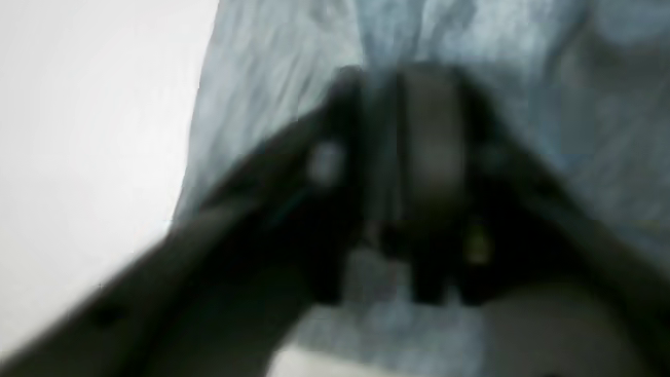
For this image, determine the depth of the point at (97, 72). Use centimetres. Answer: about 19.1 centimetres
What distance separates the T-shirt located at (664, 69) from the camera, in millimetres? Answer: about 143 millimetres
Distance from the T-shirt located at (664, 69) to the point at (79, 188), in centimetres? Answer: about 18.6 centimetres
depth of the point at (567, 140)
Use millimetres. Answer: about 150 millimetres
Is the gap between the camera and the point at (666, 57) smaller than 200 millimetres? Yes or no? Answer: yes
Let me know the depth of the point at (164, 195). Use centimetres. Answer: about 19.4 centimetres
